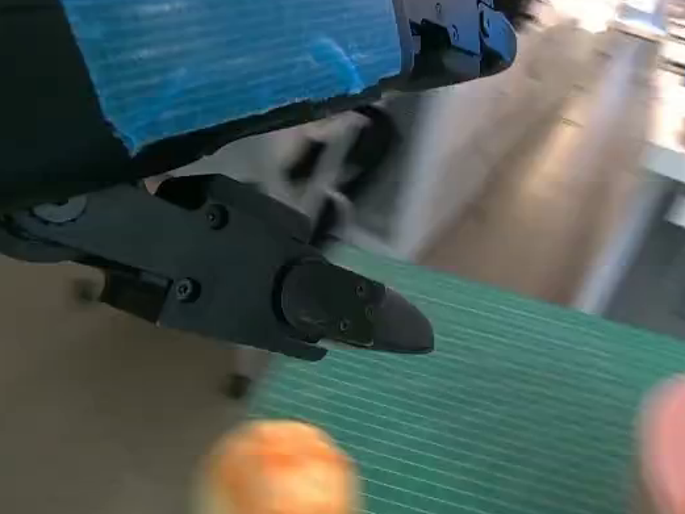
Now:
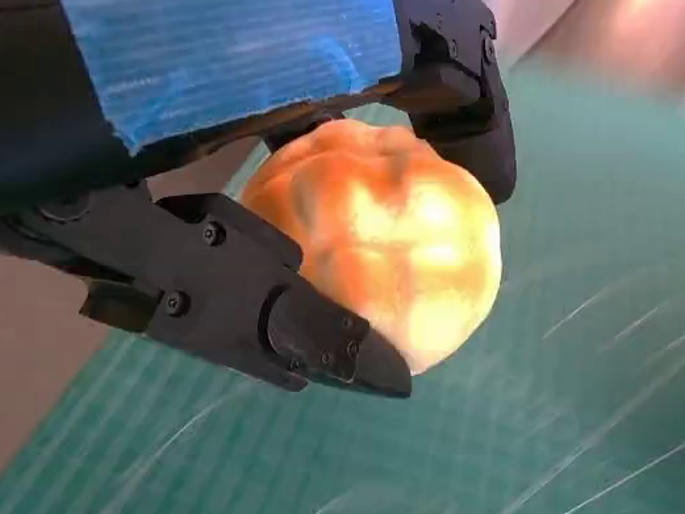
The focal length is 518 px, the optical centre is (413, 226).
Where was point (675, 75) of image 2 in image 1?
[568, 250]
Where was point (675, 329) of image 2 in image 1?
[573, 499]
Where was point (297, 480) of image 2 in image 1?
out of view
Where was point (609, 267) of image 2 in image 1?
[527, 452]
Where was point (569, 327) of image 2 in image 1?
[504, 501]
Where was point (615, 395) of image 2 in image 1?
out of view
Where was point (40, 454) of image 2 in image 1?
out of view
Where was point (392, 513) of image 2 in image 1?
out of view
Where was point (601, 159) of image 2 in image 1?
[517, 365]
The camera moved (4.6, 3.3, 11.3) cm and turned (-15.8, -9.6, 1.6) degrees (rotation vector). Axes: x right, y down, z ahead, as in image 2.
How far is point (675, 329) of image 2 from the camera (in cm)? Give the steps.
In image 1: (573, 499)
Lens distortion: small
Corrected for the turn = (573, 499) rotated by (15.8, 9.6, -1.6) degrees = (658, 342)
Shift in x = 658 - 675 = -17 px
Pixels from centre = 658 - 413 = 245 px
Depth = (focal length * move right - pixels from centre * move ahead) / shift = (518 * 4.6 - 245 * 11.3) / (-17) = (2382.8 - 2768.5) / (-17) = -385.7 / (-17) = 22.7 cm
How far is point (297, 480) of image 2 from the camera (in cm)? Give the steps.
In image 1: out of view, so can't triangulate
Estimated depth ~ 16.8 cm
